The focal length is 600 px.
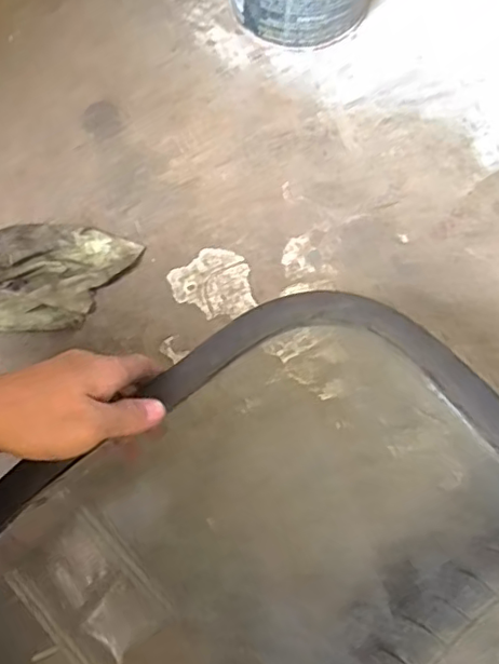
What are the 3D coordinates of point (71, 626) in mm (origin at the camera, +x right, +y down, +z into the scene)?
(-151, 251, 477)

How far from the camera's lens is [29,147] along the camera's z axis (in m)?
0.697

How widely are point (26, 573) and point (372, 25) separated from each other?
2.337 ft

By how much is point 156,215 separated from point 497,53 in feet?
1.441

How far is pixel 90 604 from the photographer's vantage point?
48.6 cm

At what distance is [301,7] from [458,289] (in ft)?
1.163

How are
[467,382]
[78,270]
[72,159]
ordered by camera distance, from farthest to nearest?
[72,159], [78,270], [467,382]

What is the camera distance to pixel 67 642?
471 mm

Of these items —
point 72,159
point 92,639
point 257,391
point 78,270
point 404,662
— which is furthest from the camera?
point 72,159

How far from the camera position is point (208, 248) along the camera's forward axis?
2.089 feet

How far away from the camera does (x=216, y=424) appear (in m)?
0.555

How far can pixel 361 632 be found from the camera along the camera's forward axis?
0.320m

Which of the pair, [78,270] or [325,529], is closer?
[325,529]

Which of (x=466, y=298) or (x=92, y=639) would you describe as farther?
(x=466, y=298)

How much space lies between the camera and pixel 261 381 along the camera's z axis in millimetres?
573

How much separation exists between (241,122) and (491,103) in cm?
27.8

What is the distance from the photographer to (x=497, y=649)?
32.6cm

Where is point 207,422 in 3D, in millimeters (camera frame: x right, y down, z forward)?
(-39, 87, 555)

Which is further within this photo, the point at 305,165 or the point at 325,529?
the point at 305,165

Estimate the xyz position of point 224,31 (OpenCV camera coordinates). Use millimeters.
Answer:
(-33, -353, 773)

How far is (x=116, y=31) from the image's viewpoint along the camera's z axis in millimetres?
777

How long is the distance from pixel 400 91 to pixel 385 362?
1.086ft

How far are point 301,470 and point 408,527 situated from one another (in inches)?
4.08
